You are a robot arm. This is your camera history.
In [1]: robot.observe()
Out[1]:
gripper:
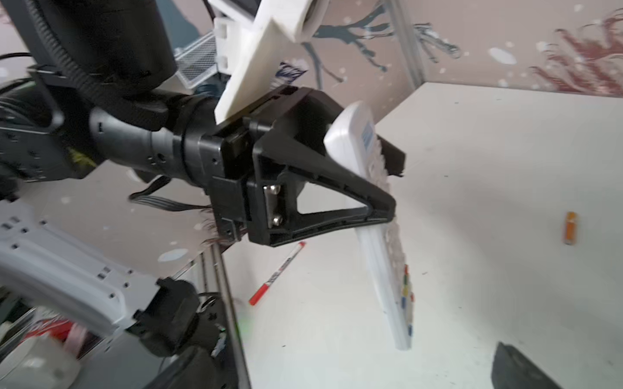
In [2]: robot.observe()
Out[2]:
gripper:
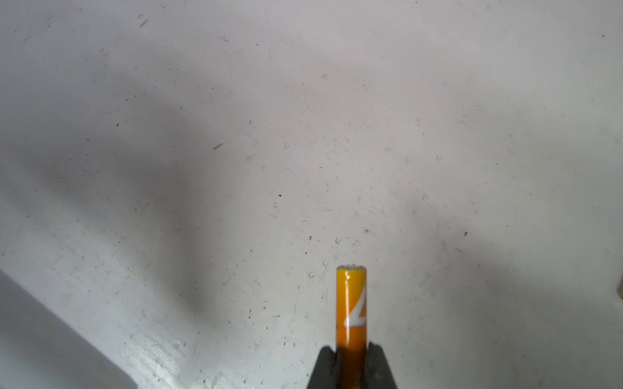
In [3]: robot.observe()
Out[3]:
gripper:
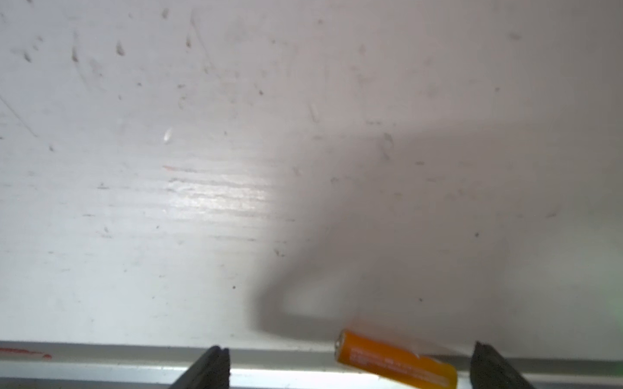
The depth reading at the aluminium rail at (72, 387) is 141 mm.
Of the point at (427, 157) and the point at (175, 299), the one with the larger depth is the point at (175, 299).
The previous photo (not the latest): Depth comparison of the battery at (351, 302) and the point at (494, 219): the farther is the point at (494, 219).
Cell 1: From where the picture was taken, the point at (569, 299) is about 277 mm away.
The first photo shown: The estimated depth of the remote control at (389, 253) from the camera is 192 mm.
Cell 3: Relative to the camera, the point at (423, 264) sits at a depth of 90 mm.
